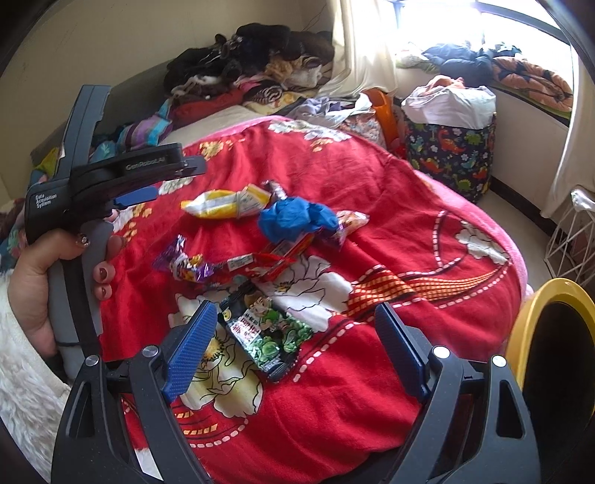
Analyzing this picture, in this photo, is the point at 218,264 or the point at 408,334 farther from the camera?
the point at 218,264

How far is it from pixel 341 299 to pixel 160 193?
426mm

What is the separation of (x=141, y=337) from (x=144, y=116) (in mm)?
2052

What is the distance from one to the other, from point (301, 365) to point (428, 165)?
118.3 centimetres

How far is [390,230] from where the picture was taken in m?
0.26

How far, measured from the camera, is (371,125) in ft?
4.04

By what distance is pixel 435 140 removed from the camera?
848mm

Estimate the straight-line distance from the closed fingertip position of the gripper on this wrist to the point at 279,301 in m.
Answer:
0.06

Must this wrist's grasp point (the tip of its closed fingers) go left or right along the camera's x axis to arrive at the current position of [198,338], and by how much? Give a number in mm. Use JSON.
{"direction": "left", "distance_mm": 46}

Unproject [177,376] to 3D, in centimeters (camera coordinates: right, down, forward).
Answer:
(-4.5, 5.0, 6.6)

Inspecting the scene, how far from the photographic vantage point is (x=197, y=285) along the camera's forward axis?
208 millimetres

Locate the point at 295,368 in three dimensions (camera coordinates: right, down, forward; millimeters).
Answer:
(-1, 93, 153)

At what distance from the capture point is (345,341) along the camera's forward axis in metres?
0.17

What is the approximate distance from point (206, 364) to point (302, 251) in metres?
0.14

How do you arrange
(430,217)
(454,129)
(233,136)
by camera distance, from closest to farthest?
(430,217) → (233,136) → (454,129)

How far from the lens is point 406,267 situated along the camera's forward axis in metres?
0.21

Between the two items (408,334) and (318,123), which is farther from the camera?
(318,123)

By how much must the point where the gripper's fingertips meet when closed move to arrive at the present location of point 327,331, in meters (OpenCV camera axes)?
(0.023, 0.032, 0.042)

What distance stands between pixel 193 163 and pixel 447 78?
1.22 meters

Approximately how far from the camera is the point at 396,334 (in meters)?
0.09

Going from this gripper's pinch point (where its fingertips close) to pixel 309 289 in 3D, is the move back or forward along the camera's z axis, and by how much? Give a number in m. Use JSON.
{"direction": "forward", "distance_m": 0.082}

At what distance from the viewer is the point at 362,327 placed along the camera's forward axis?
17.0 centimetres

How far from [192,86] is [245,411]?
68.14 inches

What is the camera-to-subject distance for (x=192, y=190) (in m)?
0.38

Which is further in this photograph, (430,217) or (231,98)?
(231,98)

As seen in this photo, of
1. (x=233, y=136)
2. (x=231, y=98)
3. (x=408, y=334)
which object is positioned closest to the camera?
(x=408, y=334)

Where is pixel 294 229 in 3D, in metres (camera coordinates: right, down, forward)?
(-0.002, -0.014, 0.206)
